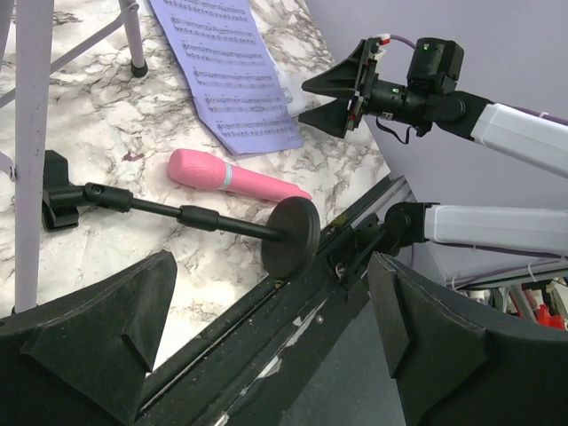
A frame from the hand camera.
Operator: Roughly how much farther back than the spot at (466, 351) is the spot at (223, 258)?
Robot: 364 millimeters.
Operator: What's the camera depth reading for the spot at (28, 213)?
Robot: 194 millimeters.
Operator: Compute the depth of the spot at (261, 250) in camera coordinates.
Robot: 477 millimeters.
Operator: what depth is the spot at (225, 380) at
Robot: 389 millimeters.
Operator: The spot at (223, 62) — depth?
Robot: 541 millimeters.
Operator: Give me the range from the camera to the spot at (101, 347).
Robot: 90 millimeters.
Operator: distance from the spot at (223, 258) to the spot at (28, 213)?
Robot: 256 millimeters.
